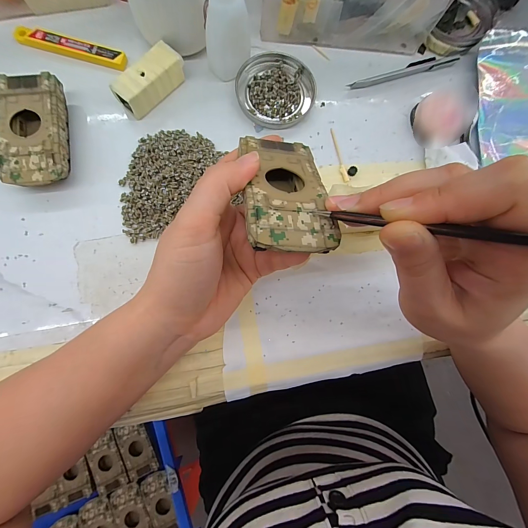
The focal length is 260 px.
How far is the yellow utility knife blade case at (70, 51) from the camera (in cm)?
25.6
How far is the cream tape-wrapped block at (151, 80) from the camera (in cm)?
24.9
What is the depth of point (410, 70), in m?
0.279
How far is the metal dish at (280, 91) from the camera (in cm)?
27.0
